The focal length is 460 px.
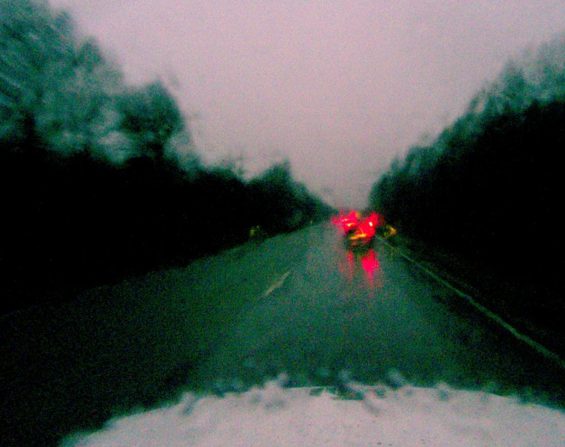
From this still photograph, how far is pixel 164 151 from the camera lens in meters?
35.2

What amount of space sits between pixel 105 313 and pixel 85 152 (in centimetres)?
1504

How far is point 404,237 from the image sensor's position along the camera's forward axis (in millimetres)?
29930

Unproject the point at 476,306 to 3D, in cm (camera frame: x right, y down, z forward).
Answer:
(333, 140, 753)

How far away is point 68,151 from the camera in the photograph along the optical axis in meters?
20.3

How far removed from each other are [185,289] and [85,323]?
10.7 feet

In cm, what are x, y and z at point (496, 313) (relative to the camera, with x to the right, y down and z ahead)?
(347, 144, 710)

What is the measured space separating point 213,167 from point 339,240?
21124 mm

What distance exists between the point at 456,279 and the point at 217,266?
750 centimetres

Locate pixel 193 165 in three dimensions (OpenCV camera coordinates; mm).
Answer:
(-6032, -4041, 33526)

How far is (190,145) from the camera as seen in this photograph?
40.0m

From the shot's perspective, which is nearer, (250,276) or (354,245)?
(250,276)

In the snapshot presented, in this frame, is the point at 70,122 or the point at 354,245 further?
the point at 70,122

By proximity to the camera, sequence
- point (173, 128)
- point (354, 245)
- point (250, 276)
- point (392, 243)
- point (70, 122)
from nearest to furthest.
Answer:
point (250, 276)
point (354, 245)
point (70, 122)
point (392, 243)
point (173, 128)

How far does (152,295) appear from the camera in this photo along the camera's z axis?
9.66 meters

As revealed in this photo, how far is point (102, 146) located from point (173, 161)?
692 centimetres

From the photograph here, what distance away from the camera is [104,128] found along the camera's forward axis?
21.6 metres

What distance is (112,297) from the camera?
9.52 metres

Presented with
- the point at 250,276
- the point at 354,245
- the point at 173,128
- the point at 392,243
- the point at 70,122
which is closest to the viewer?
the point at 250,276

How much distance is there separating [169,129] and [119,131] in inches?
373

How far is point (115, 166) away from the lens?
80.7 feet

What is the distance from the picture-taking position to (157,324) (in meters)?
7.08
